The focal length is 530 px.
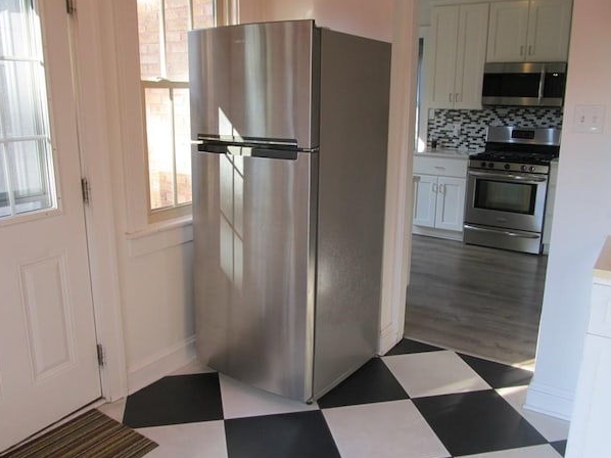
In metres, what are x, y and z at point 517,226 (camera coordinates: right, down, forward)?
(1.93, -0.02, 4.83)

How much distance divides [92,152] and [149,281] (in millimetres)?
669

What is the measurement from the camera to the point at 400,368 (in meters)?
2.76

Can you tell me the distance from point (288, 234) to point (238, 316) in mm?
506

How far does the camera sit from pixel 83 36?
2007 mm

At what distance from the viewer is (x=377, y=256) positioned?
8.88 feet

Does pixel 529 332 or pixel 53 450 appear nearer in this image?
pixel 53 450

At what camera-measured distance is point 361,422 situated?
230 cm

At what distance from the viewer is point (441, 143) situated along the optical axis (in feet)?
18.9

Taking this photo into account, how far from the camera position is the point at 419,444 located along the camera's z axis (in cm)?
216

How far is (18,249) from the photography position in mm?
1951

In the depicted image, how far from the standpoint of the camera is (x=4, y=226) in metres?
1.89

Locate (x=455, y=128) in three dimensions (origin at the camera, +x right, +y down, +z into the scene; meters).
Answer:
(1.60, -1.08, 5.66)

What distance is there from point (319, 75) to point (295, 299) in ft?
3.01

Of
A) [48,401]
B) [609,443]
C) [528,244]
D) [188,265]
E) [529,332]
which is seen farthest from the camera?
[528,244]

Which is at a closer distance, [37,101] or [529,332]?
[37,101]

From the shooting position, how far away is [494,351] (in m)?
2.96

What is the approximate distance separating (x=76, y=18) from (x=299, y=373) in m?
1.69

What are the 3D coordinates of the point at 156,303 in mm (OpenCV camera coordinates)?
(-715, 356, 2527)

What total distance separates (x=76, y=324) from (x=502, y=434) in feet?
6.06

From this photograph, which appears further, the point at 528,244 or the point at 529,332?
the point at 528,244

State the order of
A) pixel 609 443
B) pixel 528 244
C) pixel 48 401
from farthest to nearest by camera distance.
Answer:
pixel 528 244, pixel 48 401, pixel 609 443

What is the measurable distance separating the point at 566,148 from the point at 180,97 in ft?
5.75
